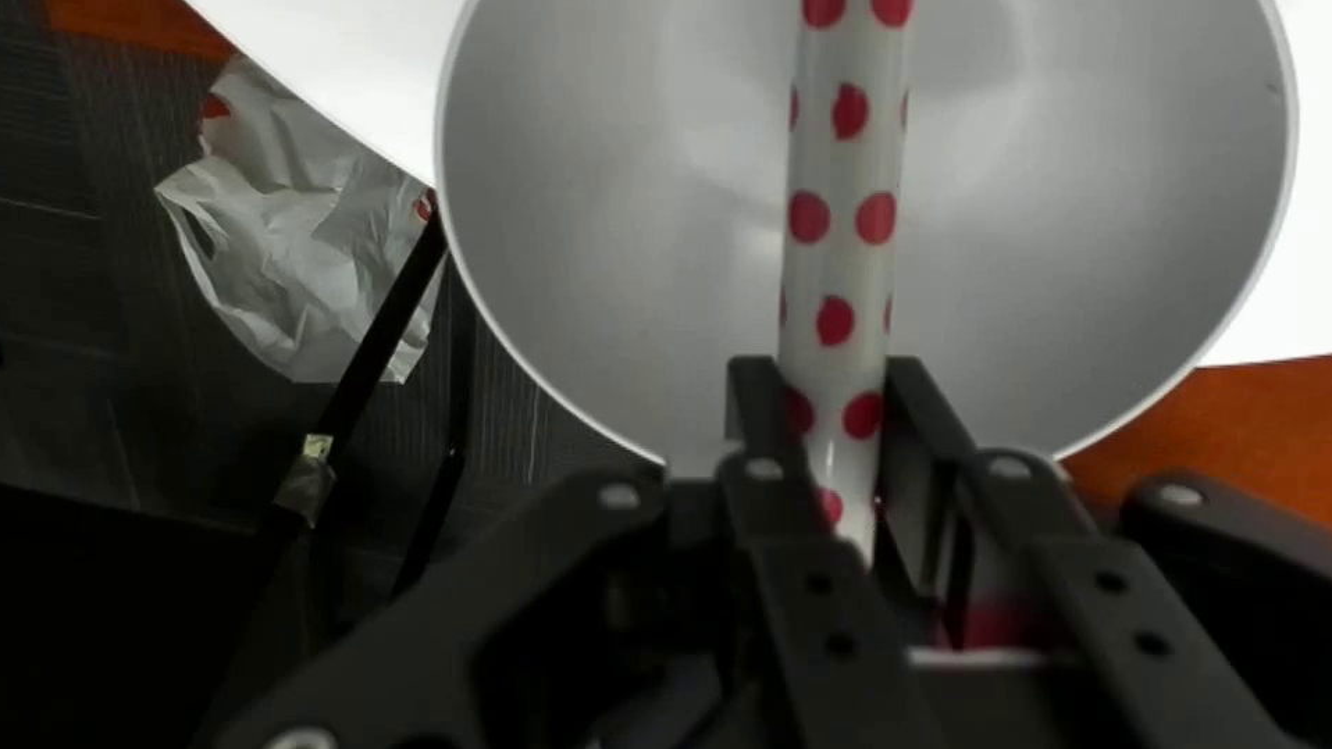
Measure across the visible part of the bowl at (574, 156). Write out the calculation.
Actual span ≈ 15.9 cm
Edge pixels: (438, 134), (1296, 134)
Span in pixels = 1296 − 438 = 858 px
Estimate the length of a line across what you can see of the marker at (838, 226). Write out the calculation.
Actual span ≈ 1.7 cm
Edge pixels: (786, 223), (897, 231)
Span in pixels = √((897 − 786)² + (231 − 223)²) = 111 px
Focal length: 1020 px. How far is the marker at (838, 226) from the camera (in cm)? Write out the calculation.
Depth = focal length × actual span ÷ span in pixels = 1020 × 1.7 ÷ 111 = 15.6 cm
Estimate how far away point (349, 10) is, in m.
0.268
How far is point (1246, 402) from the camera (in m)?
1.106
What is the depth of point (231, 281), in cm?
95.8
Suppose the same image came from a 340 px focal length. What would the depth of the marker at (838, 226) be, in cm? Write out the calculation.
Depth = focal length × actual span ÷ span in pixels = 340 × 1.7 ÷ 111 = 5.2 cm
